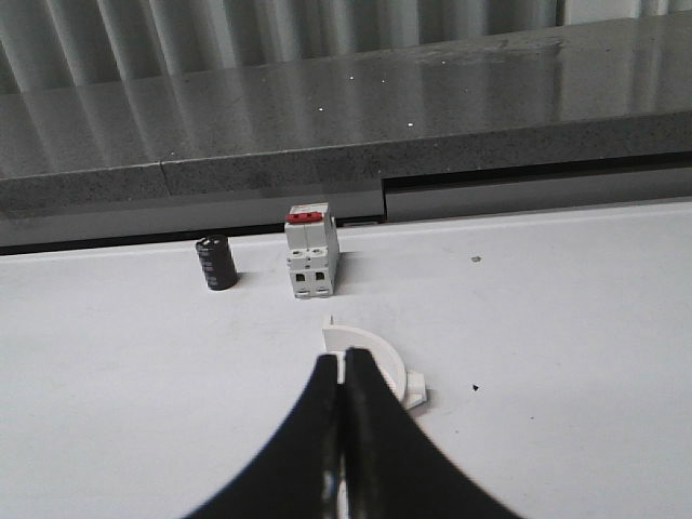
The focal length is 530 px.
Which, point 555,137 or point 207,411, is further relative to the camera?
point 555,137

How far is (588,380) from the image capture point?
0.348m

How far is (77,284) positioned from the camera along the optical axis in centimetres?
55.8

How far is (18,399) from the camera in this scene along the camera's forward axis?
1.337 ft

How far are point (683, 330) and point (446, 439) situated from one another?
0.638ft

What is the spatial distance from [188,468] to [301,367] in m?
0.104

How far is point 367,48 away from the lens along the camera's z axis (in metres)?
1.067

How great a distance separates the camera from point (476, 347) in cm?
38.9

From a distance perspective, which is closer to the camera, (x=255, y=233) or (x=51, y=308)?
(x=51, y=308)

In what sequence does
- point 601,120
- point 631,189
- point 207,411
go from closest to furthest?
point 207,411 < point 601,120 < point 631,189

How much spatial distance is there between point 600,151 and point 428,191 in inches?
6.59

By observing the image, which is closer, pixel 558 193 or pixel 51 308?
pixel 51 308

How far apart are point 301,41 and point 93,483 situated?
928mm

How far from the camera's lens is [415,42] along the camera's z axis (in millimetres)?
1033

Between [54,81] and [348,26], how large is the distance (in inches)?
25.62

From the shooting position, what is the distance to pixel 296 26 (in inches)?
41.45

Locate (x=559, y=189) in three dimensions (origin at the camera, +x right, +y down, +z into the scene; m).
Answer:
(0.225, -0.059, 0.556)

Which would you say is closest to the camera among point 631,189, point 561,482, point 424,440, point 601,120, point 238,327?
point 424,440

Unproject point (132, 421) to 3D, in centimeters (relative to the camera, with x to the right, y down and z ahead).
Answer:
(-14.5, 12.1, 37.2)

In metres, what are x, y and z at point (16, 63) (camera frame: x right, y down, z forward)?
(-0.675, -0.381, 1.113)

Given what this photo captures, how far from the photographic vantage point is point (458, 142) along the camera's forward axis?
51.8cm

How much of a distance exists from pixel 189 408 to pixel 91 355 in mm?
126

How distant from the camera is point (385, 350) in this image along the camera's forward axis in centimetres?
37.1
